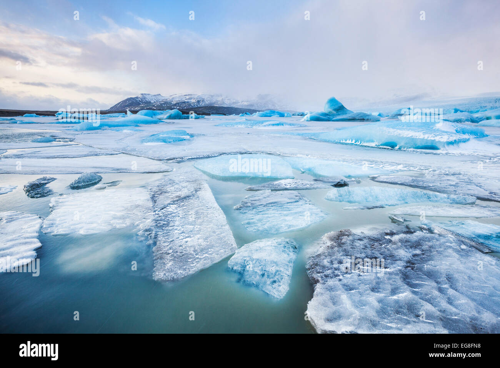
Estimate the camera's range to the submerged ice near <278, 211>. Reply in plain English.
About 494 cm from the camera.
